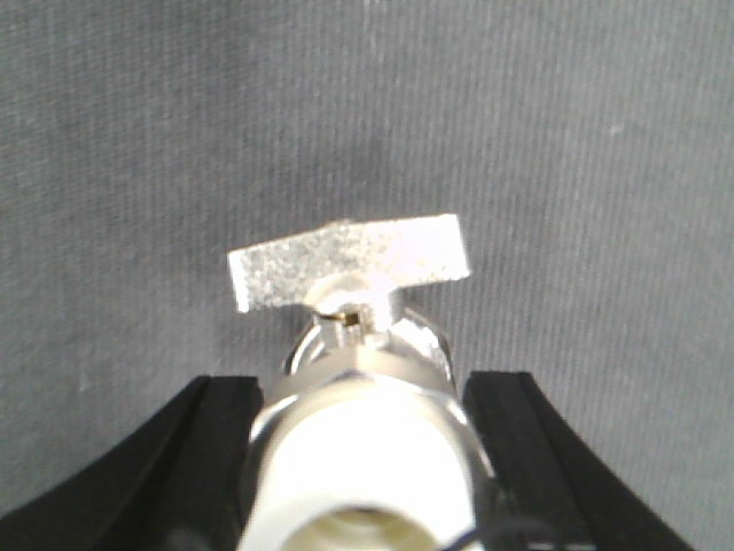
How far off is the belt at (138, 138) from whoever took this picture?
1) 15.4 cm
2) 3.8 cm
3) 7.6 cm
1) 15.4 cm
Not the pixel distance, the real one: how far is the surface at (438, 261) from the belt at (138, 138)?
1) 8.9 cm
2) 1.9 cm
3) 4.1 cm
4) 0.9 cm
1) 8.9 cm
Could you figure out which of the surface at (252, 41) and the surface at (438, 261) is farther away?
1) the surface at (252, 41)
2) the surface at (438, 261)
1) the surface at (252, 41)
